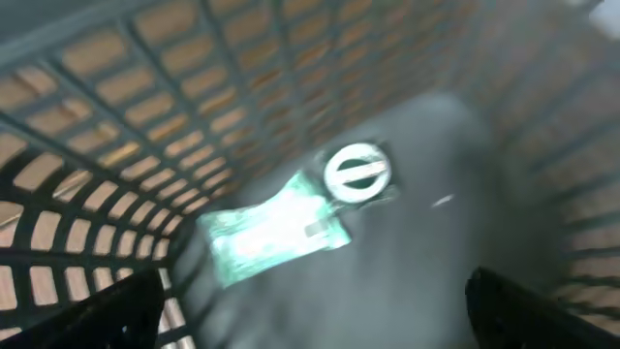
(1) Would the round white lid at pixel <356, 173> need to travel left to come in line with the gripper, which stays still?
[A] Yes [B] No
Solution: A
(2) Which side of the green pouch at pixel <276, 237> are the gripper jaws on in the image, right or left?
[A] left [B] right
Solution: B
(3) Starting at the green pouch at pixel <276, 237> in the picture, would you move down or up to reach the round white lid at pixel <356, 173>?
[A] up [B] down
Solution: A
